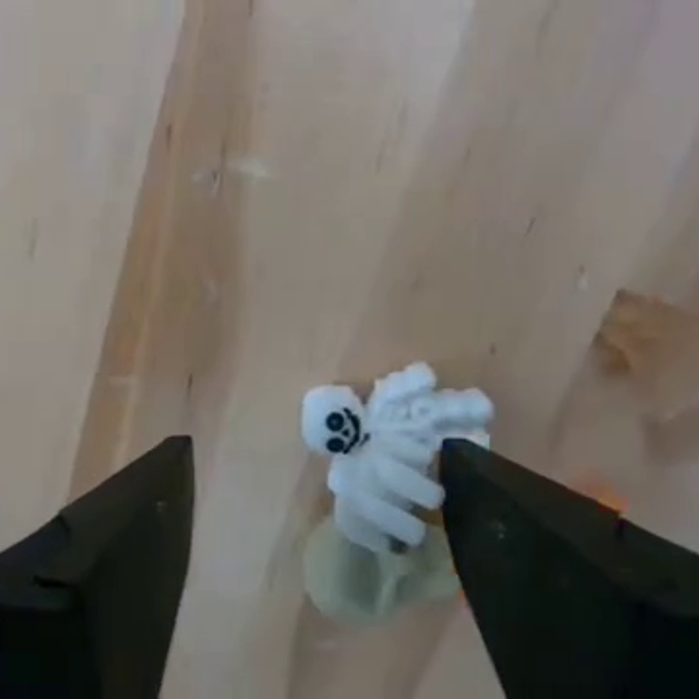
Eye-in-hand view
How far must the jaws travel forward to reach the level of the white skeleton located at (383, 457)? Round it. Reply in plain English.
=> Ignoring sideways offset, the white skeleton located at (383, 457) is ahead of the fingertips along the gripper's pointing direction by 1 cm.
